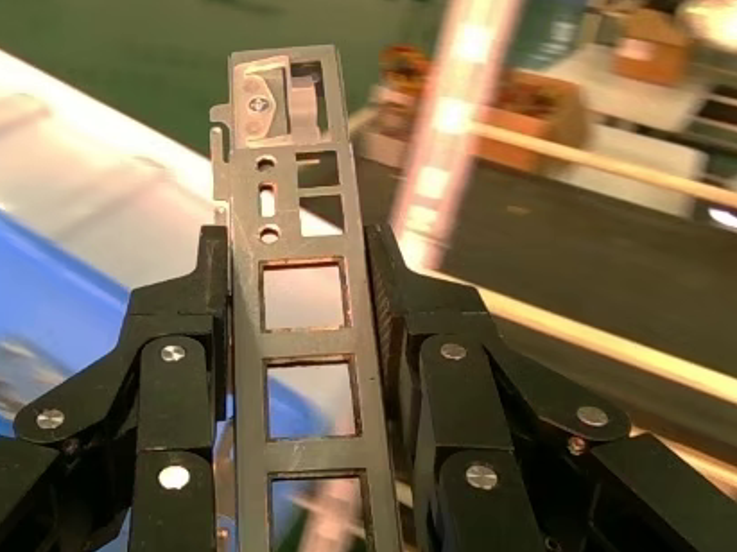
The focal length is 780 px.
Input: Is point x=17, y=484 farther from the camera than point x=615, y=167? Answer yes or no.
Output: no
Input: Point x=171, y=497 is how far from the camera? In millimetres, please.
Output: 91mm
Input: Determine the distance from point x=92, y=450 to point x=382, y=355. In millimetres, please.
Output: 59mm
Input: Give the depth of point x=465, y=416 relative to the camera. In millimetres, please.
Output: 107mm
